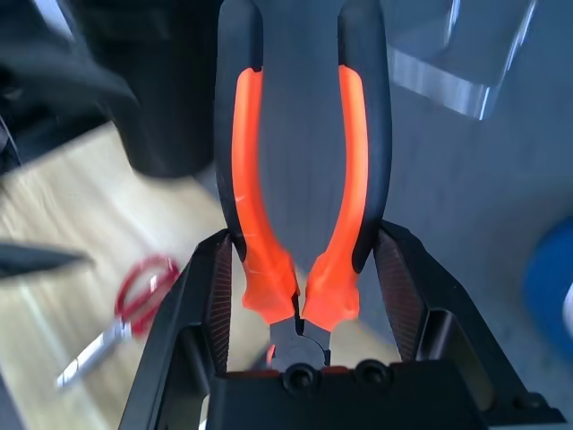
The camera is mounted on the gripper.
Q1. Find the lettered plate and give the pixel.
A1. Not in this picture.

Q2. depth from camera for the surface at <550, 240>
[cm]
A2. 19.3 cm.

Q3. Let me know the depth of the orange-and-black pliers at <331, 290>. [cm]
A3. 11.8 cm.

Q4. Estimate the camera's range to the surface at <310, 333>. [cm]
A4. 12.1 cm.

